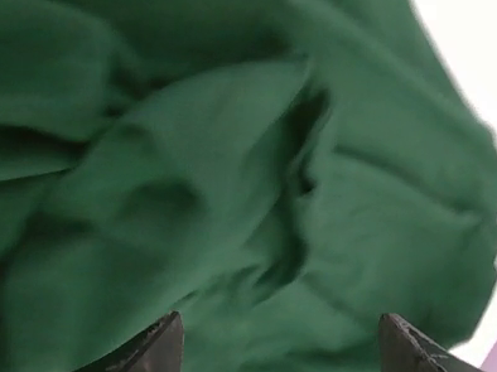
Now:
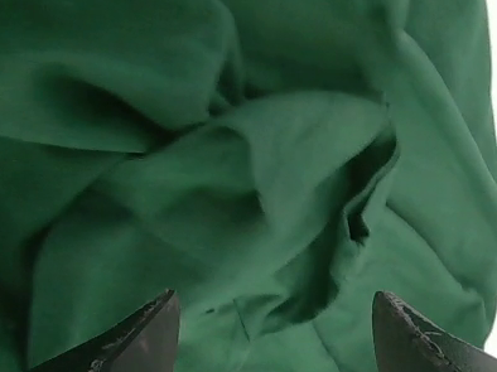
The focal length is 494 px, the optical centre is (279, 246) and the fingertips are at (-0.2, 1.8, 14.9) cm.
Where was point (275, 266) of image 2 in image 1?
[241, 239]
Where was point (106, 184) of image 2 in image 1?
[52, 204]
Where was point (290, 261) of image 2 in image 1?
[256, 231]
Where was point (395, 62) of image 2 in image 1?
[298, 15]
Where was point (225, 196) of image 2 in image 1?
[164, 186]
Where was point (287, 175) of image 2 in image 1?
[210, 154]
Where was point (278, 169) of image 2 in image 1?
[197, 151]
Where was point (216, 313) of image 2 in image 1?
[202, 295]
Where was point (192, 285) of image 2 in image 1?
[156, 275]
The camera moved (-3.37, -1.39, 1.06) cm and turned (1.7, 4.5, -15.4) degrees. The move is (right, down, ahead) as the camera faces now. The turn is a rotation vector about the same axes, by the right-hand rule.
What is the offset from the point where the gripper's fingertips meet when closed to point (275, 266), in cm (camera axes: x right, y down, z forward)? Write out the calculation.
In image 1: (241, 239)
Lens distortion: small
With the camera's turn undone = (241, 239) rotated by (-1.7, -4.5, 15.4) degrees = (203, 238)
Shift in x = 203 - 275 = -72 px
Pixels from centre = 203 - 279 = -76 px
Depth = (focal length × move right - pixels from centre × move ahead) / shift = (494 × (-3.37) - (-76) × 1.06) / (-72) = (-1664.78 - (-80.56)) / (-72) = -1584.22 / (-72) = 22.0 cm
Right of the camera = (x - centre x) × depth / focal length = (275 - 279) × 22.0 / 494 = -0.2 cm
Down from the camera = (y - centre y) × depth / focal length = (266 - 246) × 22.0 / 494 = 0.9 cm
Offset = (right, down, depth) - fingertips = (-0.2, 0.9, 22.0) - (-0.2, 1.8, 14.9) = (0.0, -0.9, 7.1) cm
Between the fingers? no
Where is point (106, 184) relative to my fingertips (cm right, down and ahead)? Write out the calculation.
In image 1: (52, 204)
Lens distortion: small
With the camera's turn undone = (52, 204) rotated by (-1.7, -4.5, 15.4) degrees = (23, 151)
Shift in x = 23 - 106 = -83 px
Pixels from centre = 23 - 279 = -256 px
Depth = (focal length × move right - pixels from centre × move ahead) / shift = (494 × (-3.37) - (-256) × 1.06) / (-83) = (-1664.78 - (-271.36)) / (-83) = -1393.42 / (-83) = 16.8 cm
Right of the camera = (x - centre x) × depth / focal length = (106 - 279) × 16.8 / 494 = -5.9 cm
Down from the camera = (y - centre y) × depth / focal length = (184 - 246) × 16.8 / 494 = -2.1 cm
Offset = (right, down, depth) - fingertips = (-5.9, -2.1, 16.8) - (-0.2, 1.8, 14.9) = (-5.7, -3.9, 1.9) cm
Between the fingers? no
